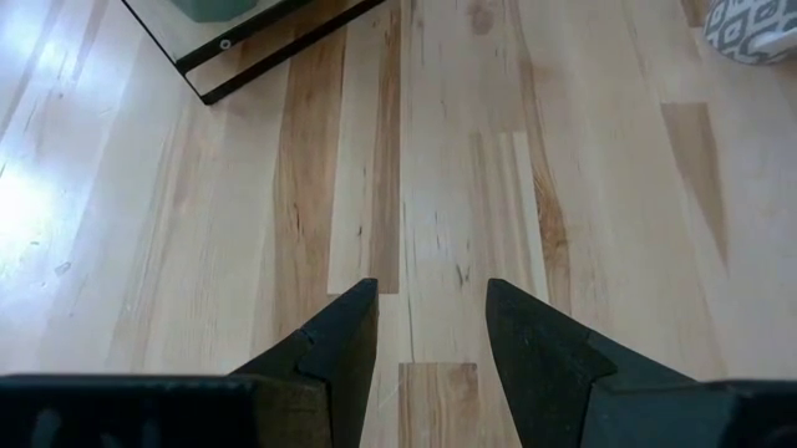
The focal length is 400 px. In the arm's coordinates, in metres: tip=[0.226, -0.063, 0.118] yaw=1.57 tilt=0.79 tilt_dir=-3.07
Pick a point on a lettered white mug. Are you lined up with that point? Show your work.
Lettered white mug: pixel (751, 25)
Where the gripper would land if it went straight down: (438, 358)
Offset right in the image ~ 0.221 m
Offset up in the image ~ 0.209 m
Image right, in the arm's axes = (cos(yaw), sin(yaw)) = (cos(1.57), sin(1.57)) = (0.001, 1.000)
Image up, in the arm's axes = (-sin(yaw), cos(yaw)) = (-1.000, 0.001)
Move = offset right * image right + offset up * image up = 0.221 * (0.001, 1.000) + 0.209 * (-1.000, 0.001) = (-0.209, 0.221) m
Goal = tip + move = (0.226, -0.063) + (-0.209, 0.221) = (0.017, 0.158) m
Length of the move = sqrt((-0.209)**2 + 0.221**2) = 0.304 m
Lined up (within 0.02 m)? 0.304 >= 0.02, so no
